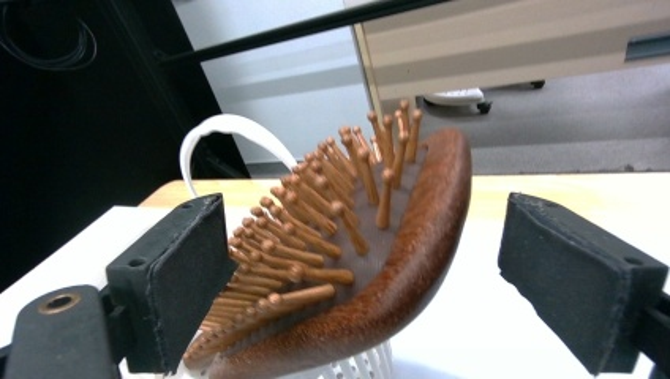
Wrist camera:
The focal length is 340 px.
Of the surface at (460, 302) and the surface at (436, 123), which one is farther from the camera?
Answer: The surface at (436, 123)
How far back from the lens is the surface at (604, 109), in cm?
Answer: 146.4 cm
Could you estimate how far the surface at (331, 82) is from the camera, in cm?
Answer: 138.1 cm
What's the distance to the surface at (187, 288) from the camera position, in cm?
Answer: 7.4 cm
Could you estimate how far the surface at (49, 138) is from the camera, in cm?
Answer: 114.6 cm
